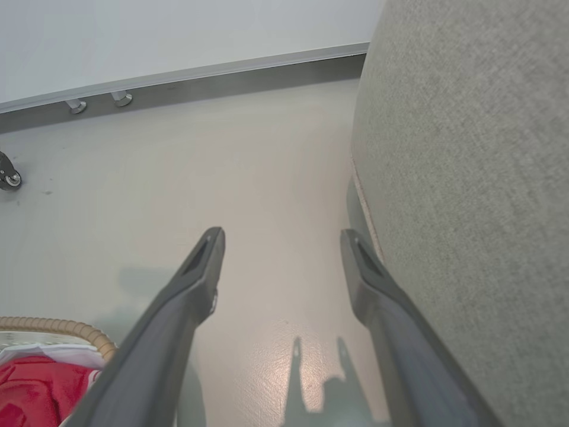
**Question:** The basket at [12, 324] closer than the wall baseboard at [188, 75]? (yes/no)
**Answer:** Yes

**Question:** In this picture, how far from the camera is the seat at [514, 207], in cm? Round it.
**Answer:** 11 cm

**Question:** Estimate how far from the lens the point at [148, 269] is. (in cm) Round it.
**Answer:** 40 cm

